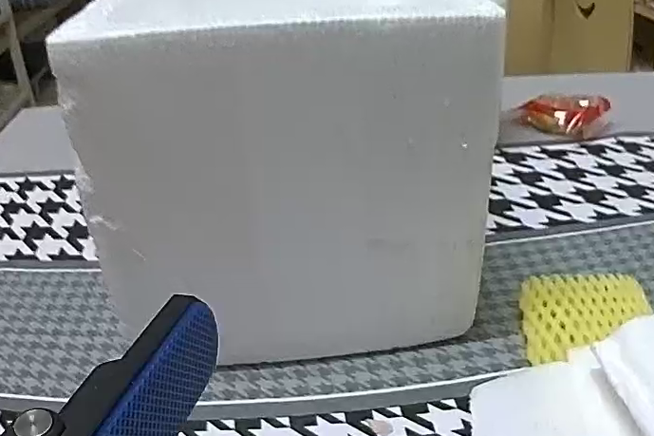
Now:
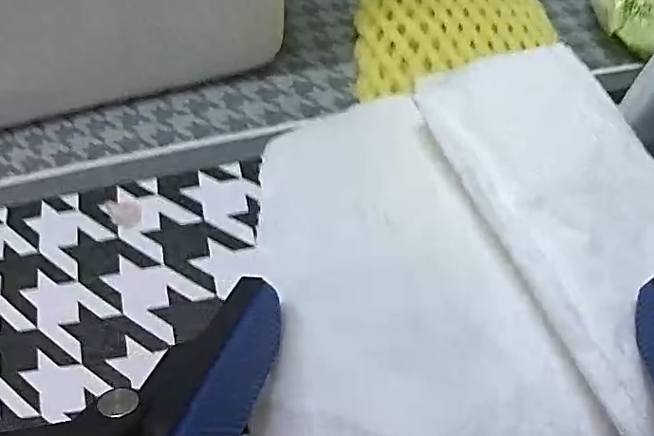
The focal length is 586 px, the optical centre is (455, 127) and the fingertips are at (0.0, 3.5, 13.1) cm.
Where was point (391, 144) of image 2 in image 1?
[555, 389]
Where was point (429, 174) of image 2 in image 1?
[580, 405]
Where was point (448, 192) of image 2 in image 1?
[595, 410]
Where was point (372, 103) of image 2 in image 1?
[541, 366]
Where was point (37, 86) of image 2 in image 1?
[305, 339]
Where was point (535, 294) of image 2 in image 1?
out of view
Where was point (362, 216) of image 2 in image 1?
[539, 428]
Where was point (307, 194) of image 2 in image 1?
[503, 418]
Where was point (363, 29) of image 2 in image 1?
[527, 312]
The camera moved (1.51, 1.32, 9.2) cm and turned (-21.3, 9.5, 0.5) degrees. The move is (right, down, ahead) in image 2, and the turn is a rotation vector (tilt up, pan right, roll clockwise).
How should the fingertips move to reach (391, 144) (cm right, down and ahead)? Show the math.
In image 1: (555, 389)
Lens distortion: too large to triangulate
Depth ~ 12.3 cm
Right of the camera = (x - centre x) * depth / focal length = (391 - 455) * 12.3 / 586 = -1.3 cm
Down from the camera = (y - centre y) * depth / focal length = (144 - 127) * 12.3 / 586 = 0.4 cm
From the fingertips = (right, down, depth) - fingertips = (-1.3, 0.4, 12.3) - (0.0, 3.5, 13.1) = (-1.3, -3.1, -0.8) cm
Between the fingers? no
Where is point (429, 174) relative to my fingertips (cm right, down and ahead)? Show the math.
In image 1: (580, 405)
Lens distortion: too large to triangulate
Depth ~ 11.8 cm
Right of the camera = (x - centre x) * depth / focal length = (429 - 455) * 11.8 / 586 = -0.5 cm
Down from the camera = (y - centre y) * depth / focal length = (174 - 127) * 11.8 / 586 = 0.9 cm
From the fingertips = (right, down, depth) - fingertips = (-0.5, 0.9, 11.8) - (0.0, 3.5, 13.1) = (-0.5, -2.6, -1.3) cm
Between the fingers? no
